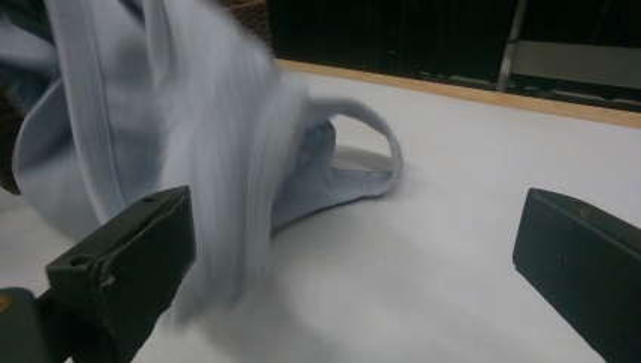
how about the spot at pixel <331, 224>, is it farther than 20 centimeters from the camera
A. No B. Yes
B

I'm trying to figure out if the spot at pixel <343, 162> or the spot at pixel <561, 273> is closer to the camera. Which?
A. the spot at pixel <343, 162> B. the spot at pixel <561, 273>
B

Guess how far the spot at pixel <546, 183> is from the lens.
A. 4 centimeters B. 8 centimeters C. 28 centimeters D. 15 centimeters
C

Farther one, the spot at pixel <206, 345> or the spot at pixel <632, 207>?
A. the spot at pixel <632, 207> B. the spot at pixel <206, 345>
A

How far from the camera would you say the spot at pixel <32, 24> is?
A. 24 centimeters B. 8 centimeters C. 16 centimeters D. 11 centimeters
C

